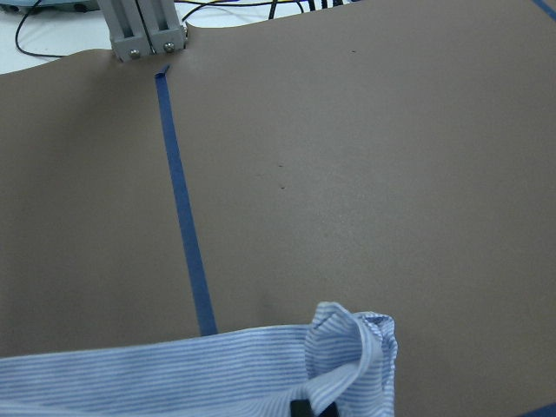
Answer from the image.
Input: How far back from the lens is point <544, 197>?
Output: 28.7 centimetres
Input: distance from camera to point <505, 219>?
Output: 27.9 centimetres
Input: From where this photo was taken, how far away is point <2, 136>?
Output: 34.3 centimetres
